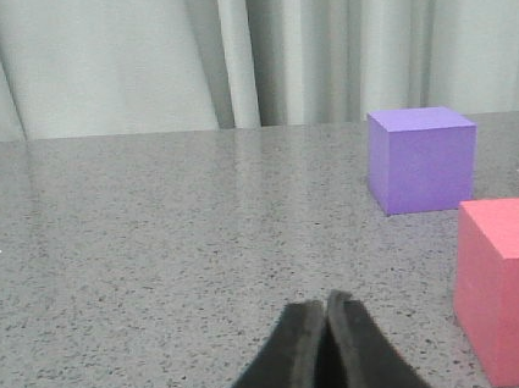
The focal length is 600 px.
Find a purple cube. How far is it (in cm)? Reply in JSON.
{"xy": [423, 147], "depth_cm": 39.6}
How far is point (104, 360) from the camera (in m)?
0.268
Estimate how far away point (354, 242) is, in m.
0.373
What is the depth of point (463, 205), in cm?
27.1
